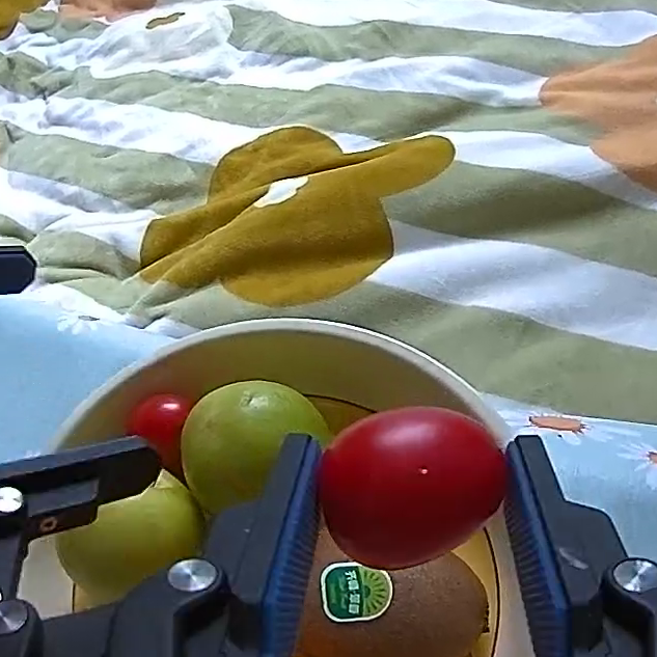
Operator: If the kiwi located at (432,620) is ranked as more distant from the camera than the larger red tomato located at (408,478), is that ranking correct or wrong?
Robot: Correct.
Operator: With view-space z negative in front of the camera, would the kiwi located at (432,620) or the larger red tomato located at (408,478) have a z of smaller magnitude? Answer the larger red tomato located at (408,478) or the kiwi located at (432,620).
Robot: The larger red tomato.
